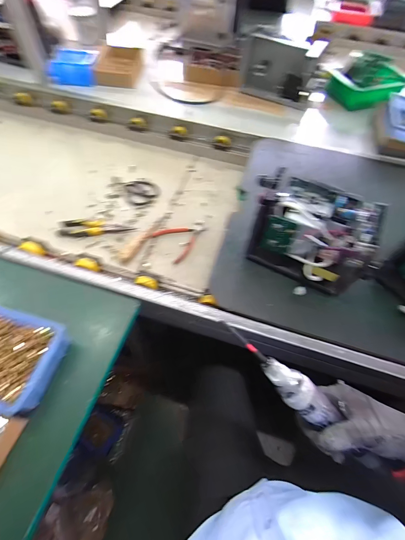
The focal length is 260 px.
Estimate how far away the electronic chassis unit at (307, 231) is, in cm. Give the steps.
Edge pixels: (255, 217), (372, 259)
True size across the line of sight ≈ 24.1 cm
Apparent size = √((372 − 255)² + (259 − 217)²) = 124 px
Depth = focal length × true size ÷ apparent size = 260 × 24.1 ÷ 124 = 50.5 cm
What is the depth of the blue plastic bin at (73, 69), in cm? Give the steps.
Edge pixels: (47, 67), (94, 67)
True size across the line of sight ≈ 16.2 cm
Apparent size = 94 − 47 = 47 px
Depth = focal length × true size ÷ apparent size = 260 × 16.2 ÷ 47 = 89.6 cm
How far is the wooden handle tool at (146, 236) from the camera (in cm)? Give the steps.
Edge pixels: (119, 261), (171, 213)
True size across the line of sight ≈ 18.5 cm
Apparent size = √((171 − 119)² + (261 − 213)²) = 71 px
Depth = focal length × true size ÷ apparent size = 260 × 18.5 ÷ 71 = 67.7 cm
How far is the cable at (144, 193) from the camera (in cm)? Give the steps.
Edge pixels: (125, 192), (159, 192)
True size across the line of sight ≈ 10.3 cm
Apparent size = 159 − 125 = 34 px
Depth = focal length × true size ÷ apparent size = 260 × 10.3 ÷ 34 = 78.8 cm
